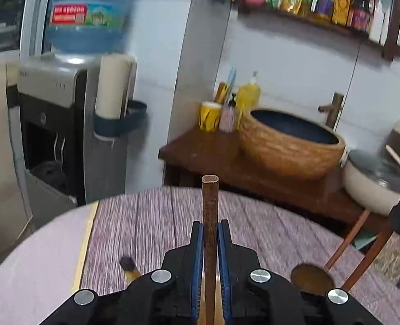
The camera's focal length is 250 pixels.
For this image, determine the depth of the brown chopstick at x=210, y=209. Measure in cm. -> ~11.0 centimetres
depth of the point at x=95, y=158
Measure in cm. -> ~74.9 centimetres
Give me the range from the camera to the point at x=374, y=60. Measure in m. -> ~0.811 metres
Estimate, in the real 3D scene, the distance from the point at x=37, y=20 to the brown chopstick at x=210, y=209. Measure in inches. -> ~38.3 inches
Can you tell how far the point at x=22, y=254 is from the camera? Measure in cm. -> ~32.6 centimetres
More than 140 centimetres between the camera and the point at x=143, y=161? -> no
